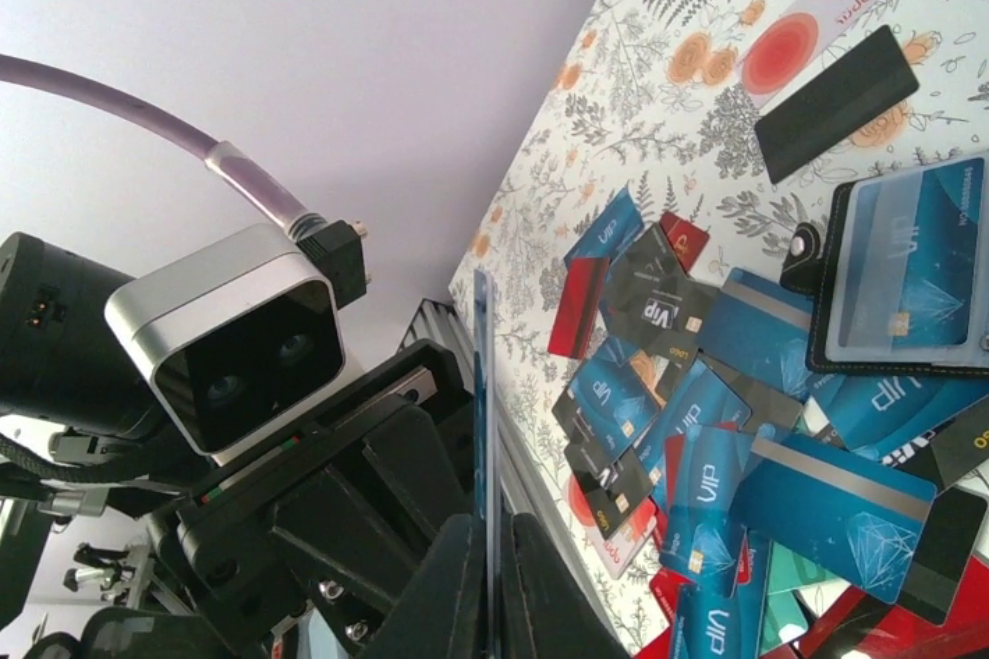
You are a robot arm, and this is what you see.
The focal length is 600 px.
### Does moving the red card @ (587, 268) a short way to the left in the image take it farther from the blue card @ (840, 509)?
yes

### Suppose the blue card @ (840, 509) gets packed so it sits right over the red card @ (587, 268). In the photo, does the blue card @ (840, 509) move left or right?
left

